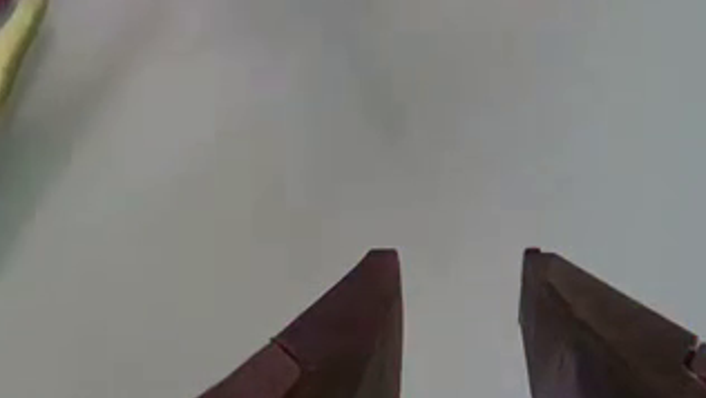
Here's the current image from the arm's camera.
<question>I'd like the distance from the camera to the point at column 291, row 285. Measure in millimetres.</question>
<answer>242 millimetres.</answer>
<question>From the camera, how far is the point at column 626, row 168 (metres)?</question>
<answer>0.260 metres.</answer>
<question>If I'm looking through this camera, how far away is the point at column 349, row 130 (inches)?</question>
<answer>10.5 inches.</answer>
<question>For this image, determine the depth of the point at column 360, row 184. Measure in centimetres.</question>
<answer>25.7 centimetres.</answer>
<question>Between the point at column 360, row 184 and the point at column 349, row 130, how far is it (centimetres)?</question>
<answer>2.2 centimetres.</answer>
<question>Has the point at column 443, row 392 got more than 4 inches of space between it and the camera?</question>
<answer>Yes.</answer>
